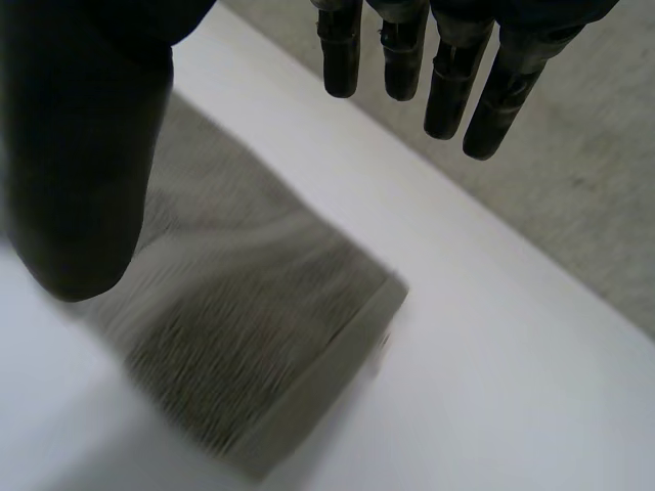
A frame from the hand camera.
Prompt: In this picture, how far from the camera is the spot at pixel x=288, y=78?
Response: 24.1 inches

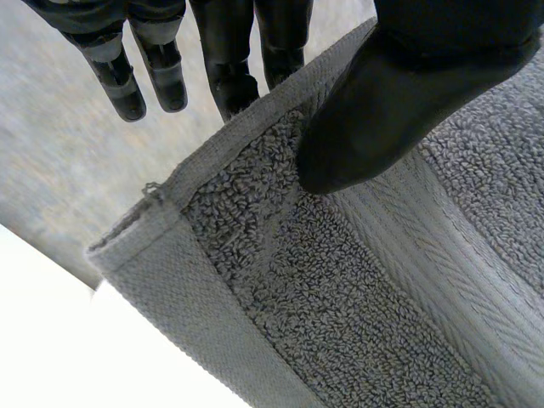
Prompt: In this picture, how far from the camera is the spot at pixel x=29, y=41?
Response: 19.4 inches

